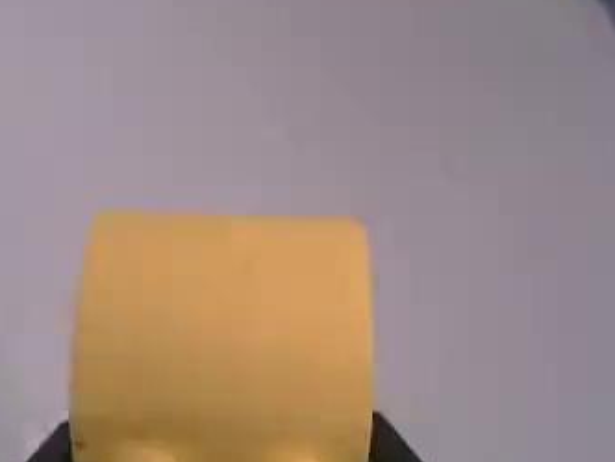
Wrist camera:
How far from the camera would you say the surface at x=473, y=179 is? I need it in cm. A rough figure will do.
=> 38 cm, roughly.
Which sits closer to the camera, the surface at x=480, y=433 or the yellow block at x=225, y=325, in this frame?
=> The yellow block at x=225, y=325, it seems.
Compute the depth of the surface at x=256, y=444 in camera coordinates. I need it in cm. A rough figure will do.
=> About 8 cm from the camera.
